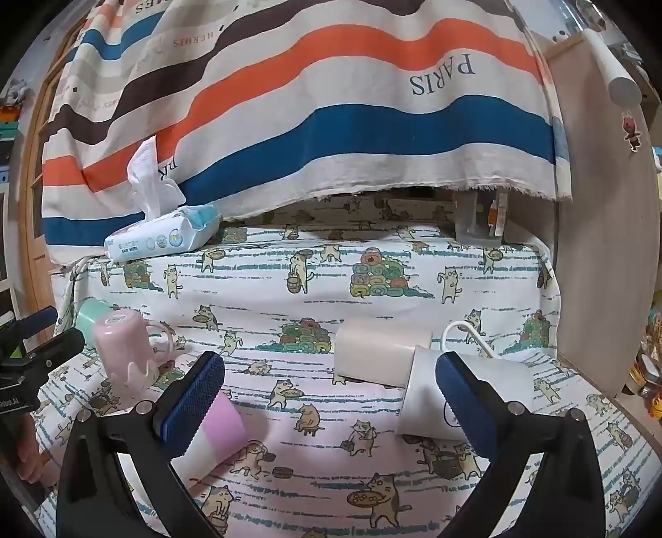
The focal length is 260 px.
Depth order question: does the cat-print cloth at (290, 282) come after the beige tumbler at (372, 352) going away from the camera? (yes/no) yes
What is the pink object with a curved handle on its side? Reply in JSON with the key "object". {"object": "mug"}
Which of the two, the point at (215, 128) or the white mug at (424, 397), is further from the camera? Reply in plain English. I'd go with the point at (215, 128).
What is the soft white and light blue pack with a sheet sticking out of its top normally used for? It holds wipes that are pulled out to clean hands or surfaces.
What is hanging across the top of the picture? A striped cloth
Compute the norm of the vector from the point at (347, 64) to the white mug at (424, 397). Reply in plain English. Just about 365 mm.
